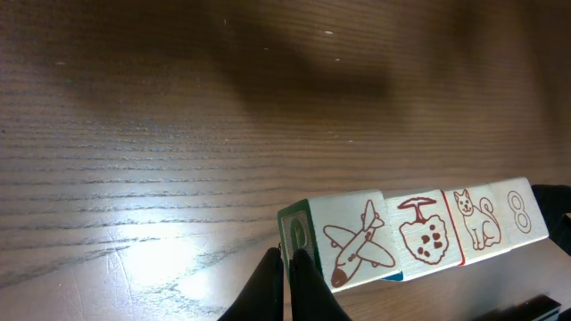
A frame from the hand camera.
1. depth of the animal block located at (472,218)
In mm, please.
126 millimeters.
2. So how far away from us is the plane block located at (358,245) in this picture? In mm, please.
98 millimeters.
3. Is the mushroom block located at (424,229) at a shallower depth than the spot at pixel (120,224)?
Yep.
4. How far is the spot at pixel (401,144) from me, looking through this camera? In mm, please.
235 millimeters.
